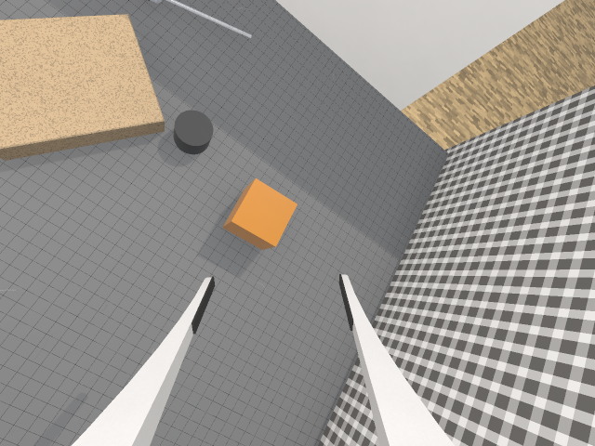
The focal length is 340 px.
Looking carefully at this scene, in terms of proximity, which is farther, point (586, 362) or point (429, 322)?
point (429, 322)

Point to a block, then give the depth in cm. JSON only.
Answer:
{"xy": [260, 216], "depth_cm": 27.2}

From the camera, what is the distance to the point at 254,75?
331 millimetres

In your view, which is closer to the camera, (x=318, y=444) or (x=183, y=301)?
(x=183, y=301)

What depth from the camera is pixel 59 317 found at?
0.811 ft

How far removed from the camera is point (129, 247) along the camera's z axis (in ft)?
0.887

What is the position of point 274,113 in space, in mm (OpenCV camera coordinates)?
(-23, -108, 334)

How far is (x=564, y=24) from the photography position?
6.768 ft

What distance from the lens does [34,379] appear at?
0.777 feet

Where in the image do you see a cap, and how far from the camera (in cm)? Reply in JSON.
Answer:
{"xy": [192, 132], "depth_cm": 27.9}

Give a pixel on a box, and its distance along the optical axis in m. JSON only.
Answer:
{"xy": [72, 85], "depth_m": 0.249}

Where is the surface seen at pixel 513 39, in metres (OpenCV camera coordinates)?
(1.185, -1.007, 1.852)

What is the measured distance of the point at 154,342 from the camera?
0.268 meters

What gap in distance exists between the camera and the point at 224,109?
31.5cm

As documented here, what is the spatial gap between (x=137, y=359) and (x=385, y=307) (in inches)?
9.01

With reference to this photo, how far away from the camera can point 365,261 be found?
0.350 metres

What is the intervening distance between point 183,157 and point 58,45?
0.381 feet

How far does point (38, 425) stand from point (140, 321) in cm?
9.0

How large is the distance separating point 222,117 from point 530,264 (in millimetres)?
275

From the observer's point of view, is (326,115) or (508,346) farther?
(326,115)
